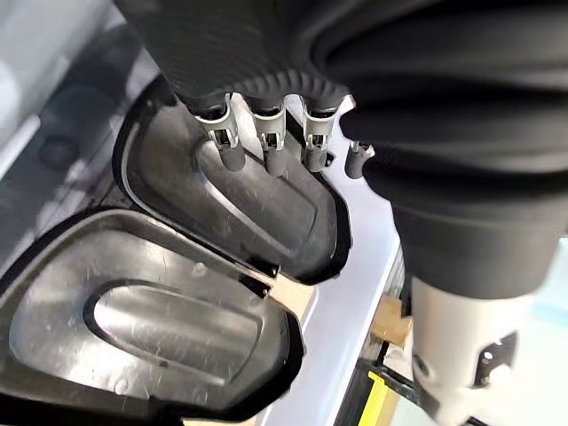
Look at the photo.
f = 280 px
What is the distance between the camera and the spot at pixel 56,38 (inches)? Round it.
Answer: 4
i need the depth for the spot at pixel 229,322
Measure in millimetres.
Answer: 288
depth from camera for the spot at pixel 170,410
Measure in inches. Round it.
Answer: 10
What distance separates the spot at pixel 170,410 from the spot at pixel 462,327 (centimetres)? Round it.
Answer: 27
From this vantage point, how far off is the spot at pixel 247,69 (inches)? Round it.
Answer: 3
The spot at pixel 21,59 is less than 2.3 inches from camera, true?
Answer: No.
